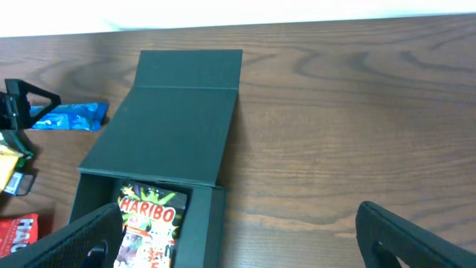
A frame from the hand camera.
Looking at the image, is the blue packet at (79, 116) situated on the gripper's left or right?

Left, as far as I can tell.

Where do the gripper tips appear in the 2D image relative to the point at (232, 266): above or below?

The gripper tips appear above the point at (232, 266) in the 2D image.

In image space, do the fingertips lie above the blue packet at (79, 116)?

No.

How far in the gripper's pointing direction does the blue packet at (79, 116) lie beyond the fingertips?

315 mm forward.

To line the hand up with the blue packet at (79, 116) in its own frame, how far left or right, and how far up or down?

It's 272 mm left and 75 mm down in the gripper's frame.

